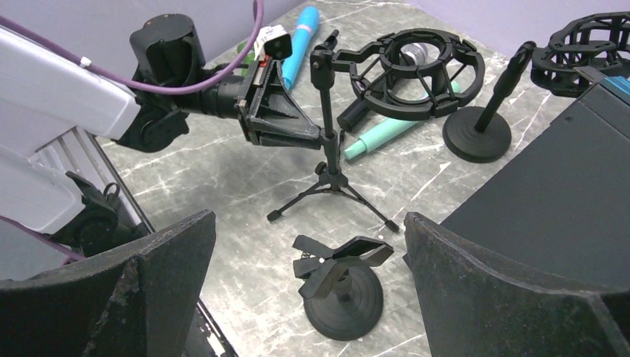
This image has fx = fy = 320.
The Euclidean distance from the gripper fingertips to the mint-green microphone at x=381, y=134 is 41.0 cm.
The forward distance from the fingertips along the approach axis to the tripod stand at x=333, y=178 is 21.5 cm.
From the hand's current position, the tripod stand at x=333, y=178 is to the right.
